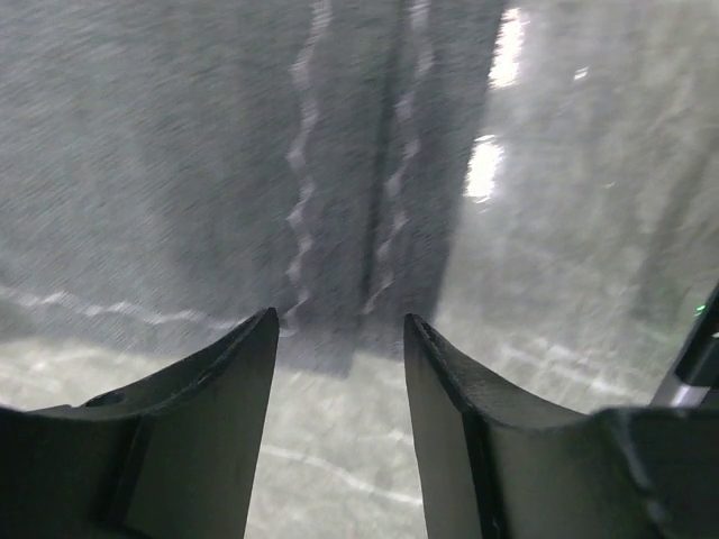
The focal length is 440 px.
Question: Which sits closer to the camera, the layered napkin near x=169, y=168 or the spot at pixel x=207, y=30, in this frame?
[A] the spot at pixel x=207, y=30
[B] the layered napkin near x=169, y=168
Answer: A

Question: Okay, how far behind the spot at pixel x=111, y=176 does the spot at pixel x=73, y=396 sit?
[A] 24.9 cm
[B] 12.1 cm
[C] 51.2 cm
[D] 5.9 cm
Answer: D

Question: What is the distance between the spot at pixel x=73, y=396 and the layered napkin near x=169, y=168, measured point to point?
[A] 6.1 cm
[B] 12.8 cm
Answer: B

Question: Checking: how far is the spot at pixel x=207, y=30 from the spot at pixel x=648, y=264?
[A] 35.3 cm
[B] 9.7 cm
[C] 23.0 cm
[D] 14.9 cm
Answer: D

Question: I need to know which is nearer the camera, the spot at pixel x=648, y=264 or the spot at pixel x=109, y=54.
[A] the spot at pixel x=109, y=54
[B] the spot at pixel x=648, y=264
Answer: A

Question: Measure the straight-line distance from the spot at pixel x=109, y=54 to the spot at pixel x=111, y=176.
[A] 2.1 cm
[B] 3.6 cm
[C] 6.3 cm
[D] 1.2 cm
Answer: B

